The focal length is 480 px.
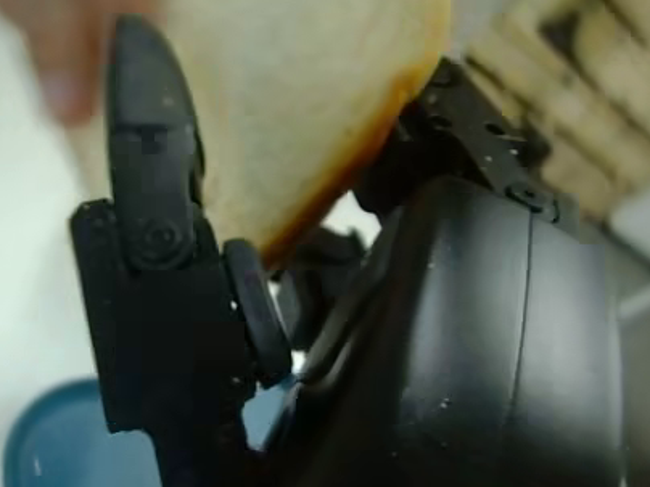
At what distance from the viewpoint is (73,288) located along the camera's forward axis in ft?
0.79

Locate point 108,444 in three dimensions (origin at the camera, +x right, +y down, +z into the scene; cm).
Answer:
(-9.8, 9.1, 20.5)

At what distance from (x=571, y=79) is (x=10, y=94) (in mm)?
2693

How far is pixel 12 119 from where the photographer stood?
271 mm

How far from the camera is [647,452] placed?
6.109 feet

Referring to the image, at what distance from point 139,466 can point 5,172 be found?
0.17 m

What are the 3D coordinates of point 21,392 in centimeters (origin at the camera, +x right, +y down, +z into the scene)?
(-13.4, 6.6, 19.7)

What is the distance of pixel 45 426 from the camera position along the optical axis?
0.632 ft

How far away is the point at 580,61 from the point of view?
2.45 m

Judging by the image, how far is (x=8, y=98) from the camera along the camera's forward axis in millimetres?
278

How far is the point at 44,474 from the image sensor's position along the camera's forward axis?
0.18 metres

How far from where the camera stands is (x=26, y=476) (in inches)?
6.97

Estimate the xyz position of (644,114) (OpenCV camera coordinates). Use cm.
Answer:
(155.6, -62.1, 257.3)

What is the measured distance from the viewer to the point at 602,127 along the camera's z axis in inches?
103.79
